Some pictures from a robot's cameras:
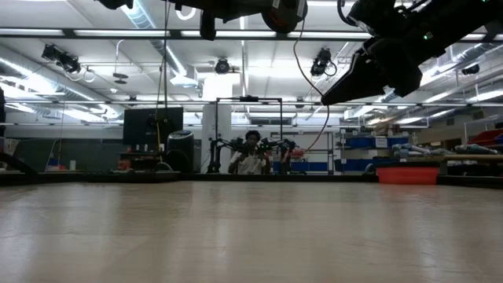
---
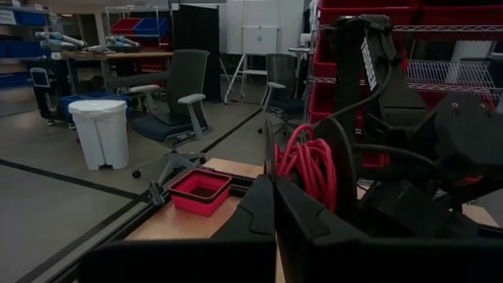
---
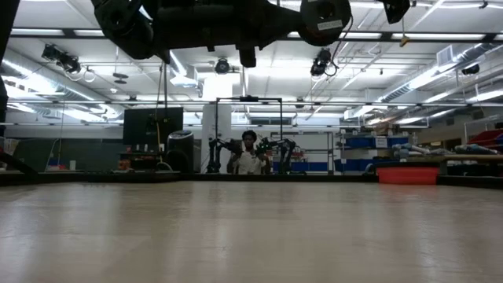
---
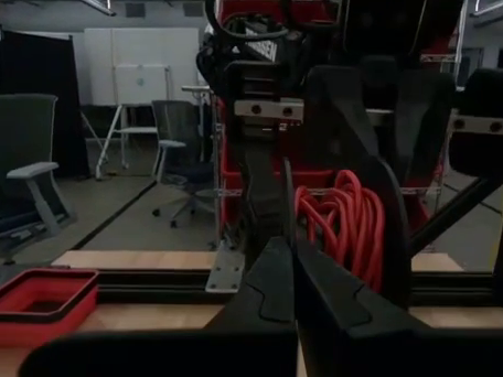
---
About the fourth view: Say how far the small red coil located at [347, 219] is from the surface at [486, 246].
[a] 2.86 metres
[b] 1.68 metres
a
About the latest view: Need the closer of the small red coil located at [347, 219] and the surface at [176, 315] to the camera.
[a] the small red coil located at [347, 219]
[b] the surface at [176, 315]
a
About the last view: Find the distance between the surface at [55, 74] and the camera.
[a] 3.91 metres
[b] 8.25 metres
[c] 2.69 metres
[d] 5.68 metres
a
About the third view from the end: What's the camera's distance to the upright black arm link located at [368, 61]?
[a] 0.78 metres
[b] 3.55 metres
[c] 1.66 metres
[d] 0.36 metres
d
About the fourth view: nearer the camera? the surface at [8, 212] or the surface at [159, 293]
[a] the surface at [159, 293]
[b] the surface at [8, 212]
a
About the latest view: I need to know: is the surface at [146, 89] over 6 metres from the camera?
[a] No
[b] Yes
a
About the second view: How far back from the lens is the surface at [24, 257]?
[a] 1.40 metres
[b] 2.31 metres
a
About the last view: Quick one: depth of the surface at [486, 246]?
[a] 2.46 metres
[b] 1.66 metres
a
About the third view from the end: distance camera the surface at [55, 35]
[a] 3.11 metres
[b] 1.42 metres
a
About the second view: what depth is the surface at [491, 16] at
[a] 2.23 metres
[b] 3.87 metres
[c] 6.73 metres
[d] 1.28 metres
d
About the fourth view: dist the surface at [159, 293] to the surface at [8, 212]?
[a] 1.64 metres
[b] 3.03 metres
a
